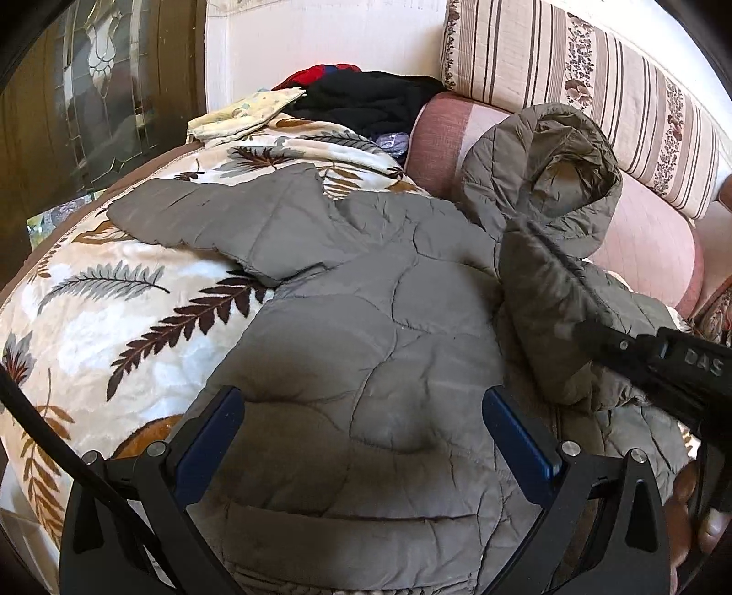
Q1. Give the depth of the spot at (540, 328) relative to the camera.
A1. 7.0 inches.

Q2. Give the depth of the spot at (539, 151) relative to the camera.
A2. 12.2 inches.

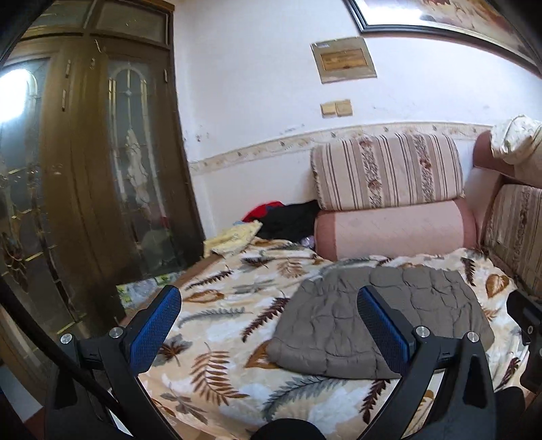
Q3. Give the depth of the spot at (262, 66) relative to the camera.
A3. 39.8 inches.

Q4. Give the depth of the spot at (196, 247) relative to the camera.
A4. 56.8 inches.

